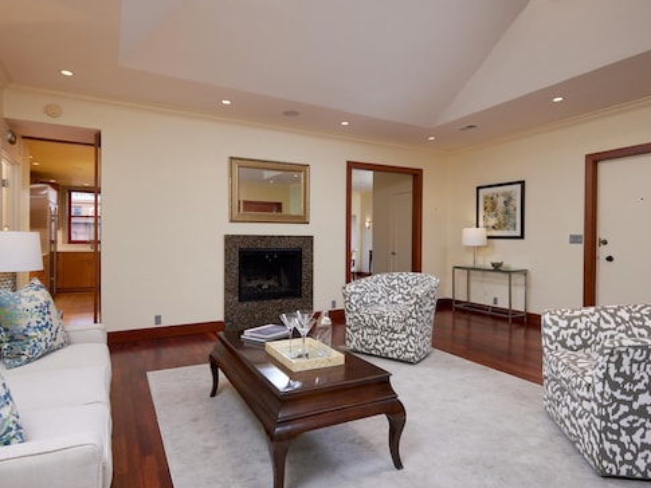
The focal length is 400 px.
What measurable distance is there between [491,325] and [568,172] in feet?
6.98

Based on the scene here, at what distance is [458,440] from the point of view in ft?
7.50

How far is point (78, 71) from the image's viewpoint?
3.51m

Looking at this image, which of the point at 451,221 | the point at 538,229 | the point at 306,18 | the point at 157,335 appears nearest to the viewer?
the point at 306,18

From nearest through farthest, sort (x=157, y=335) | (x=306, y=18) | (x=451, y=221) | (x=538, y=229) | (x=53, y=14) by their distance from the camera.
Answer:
(x=53, y=14) → (x=306, y=18) → (x=157, y=335) → (x=538, y=229) → (x=451, y=221)

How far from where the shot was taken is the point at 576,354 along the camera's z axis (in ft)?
8.11

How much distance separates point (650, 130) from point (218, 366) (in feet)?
15.7

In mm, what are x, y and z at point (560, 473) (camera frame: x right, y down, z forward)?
(1160, 1139, 1970)

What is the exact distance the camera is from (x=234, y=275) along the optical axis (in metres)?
4.88

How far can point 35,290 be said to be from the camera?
2.43 m

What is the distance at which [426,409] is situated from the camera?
2.68 meters

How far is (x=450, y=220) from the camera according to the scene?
6609 mm

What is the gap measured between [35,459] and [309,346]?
1.49m

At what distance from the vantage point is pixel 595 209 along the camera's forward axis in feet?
15.3

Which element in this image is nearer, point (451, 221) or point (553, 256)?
point (553, 256)

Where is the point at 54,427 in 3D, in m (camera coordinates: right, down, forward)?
(-0.98, 0.66, 1.43)

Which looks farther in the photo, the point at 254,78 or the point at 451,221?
the point at 451,221

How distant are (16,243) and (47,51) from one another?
1.59 metres

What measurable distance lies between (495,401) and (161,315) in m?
3.51

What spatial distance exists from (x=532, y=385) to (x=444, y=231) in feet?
12.2

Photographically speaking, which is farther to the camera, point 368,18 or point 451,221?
point 451,221

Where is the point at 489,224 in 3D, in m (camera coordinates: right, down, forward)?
(2.43, -0.29, 5.95)

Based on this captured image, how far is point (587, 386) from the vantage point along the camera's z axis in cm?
203
